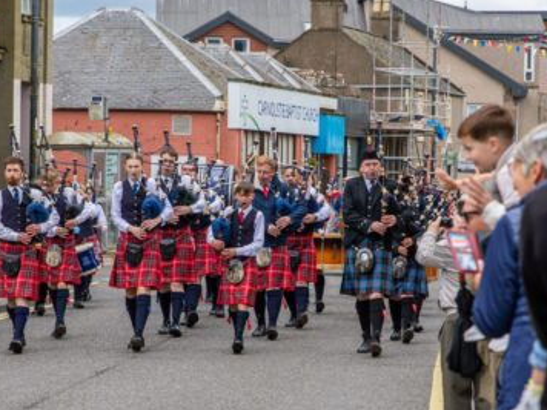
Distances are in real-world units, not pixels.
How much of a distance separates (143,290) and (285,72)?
5926cm

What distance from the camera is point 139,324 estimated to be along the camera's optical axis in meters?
18.0

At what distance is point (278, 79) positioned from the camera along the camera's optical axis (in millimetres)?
75371

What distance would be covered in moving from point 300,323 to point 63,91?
4587cm

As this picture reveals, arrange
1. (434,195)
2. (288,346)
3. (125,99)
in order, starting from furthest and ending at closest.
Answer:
1. (125,99)
2. (434,195)
3. (288,346)

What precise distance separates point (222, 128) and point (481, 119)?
191 ft

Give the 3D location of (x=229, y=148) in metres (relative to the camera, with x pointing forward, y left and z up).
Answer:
(65.14, 1.56, 2.02)

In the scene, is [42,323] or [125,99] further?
[125,99]

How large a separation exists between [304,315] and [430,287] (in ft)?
38.1

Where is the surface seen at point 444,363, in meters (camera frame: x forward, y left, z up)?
(9.11, -0.85, -0.79)

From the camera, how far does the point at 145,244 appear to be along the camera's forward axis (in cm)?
1894

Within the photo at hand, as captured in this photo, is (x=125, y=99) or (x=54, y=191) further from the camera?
(x=125, y=99)

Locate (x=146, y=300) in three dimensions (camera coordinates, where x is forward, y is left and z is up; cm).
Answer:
(1824, 126, -95)

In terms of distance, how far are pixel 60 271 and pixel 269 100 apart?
164 feet

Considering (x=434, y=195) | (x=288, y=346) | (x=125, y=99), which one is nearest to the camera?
(x=288, y=346)

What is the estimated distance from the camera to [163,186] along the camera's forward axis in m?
19.8

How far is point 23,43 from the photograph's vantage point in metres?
42.3

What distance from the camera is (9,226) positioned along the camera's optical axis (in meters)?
19.3

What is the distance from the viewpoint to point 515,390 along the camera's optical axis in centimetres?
531

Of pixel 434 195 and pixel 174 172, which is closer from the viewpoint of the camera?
pixel 174 172

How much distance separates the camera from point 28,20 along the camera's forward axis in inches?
1685

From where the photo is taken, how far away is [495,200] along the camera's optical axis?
5.67m

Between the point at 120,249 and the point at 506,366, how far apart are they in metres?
13.9
